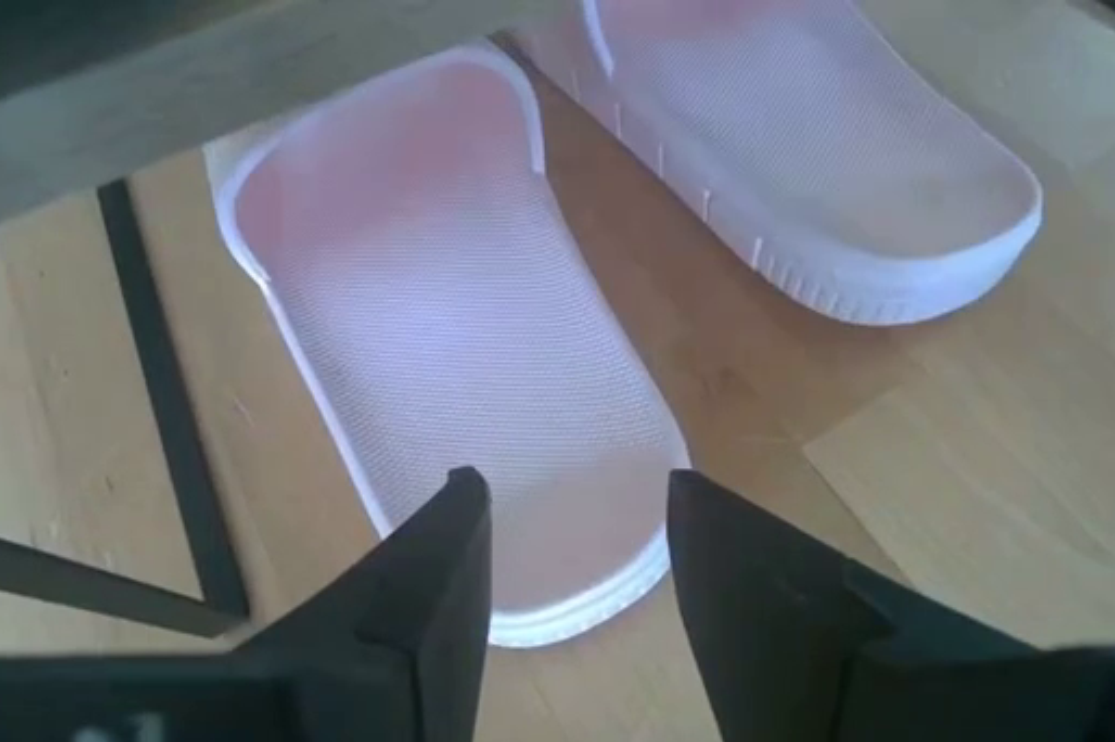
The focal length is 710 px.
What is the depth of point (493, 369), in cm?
18.9
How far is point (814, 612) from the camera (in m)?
0.07
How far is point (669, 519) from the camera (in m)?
0.11
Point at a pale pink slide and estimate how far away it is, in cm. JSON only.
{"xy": [393, 226], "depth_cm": 20.9}
